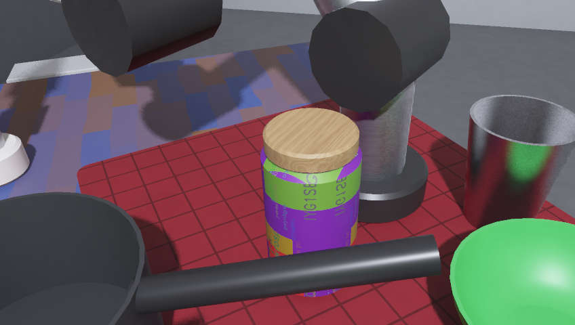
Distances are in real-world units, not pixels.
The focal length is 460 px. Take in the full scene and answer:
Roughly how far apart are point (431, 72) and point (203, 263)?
93.63 inches

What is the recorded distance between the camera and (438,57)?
1.317 feet

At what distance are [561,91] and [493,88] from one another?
0.320 metres

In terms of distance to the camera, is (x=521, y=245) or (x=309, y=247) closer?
(x=309, y=247)

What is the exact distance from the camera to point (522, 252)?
1.200 feet

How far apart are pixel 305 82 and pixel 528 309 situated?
0.450 meters

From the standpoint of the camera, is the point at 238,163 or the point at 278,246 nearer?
the point at 278,246

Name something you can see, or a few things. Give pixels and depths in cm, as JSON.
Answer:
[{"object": "jar", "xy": [310, 182], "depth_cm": 30.1}, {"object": "cup", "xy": [513, 164], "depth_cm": 36.5}]

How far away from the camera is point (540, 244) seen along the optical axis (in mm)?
364

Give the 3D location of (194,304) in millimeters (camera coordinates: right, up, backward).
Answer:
(-52, -79, -260)

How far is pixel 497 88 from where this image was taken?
7.722ft

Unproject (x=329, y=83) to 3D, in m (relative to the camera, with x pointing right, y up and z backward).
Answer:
(0.035, 0.066, -0.389)

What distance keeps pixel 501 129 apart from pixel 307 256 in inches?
10.64

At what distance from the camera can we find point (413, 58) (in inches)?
13.85

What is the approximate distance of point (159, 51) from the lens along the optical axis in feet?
1.176

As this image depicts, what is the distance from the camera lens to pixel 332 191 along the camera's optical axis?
1.006 feet

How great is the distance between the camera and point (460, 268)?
33.8 cm
